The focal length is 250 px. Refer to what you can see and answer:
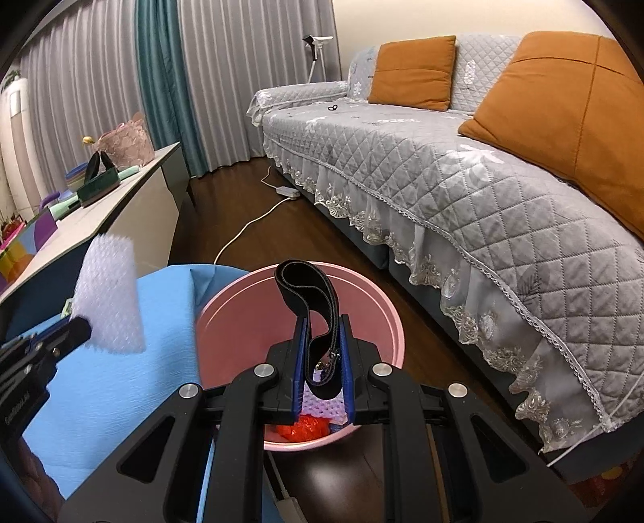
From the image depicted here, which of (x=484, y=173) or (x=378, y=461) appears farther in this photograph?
(x=378, y=461)

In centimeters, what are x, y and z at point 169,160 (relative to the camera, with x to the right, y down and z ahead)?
(-63.1, -42.8, 81.6)

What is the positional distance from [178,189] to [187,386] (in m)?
1.090

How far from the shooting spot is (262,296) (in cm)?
35.8

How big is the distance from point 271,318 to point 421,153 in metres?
0.360

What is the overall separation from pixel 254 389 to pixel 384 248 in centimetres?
57.4

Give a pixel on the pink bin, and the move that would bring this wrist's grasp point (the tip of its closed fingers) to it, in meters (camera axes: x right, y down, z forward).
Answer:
(250,322), offset (-0.111, 0.052, 0.231)

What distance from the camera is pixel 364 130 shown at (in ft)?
1.558

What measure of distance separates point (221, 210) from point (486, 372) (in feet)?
4.265

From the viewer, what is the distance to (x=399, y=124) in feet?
1.519

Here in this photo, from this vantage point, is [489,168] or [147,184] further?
[147,184]

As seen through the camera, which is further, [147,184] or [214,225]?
[214,225]

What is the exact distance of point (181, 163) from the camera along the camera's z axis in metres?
1.078

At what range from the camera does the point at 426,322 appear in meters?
0.556

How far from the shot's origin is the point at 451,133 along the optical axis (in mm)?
376

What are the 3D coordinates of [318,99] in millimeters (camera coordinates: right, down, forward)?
(-25, -1132, 1426)

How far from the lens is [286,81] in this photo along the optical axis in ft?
5.580

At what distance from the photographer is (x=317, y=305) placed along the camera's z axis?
0.126 m
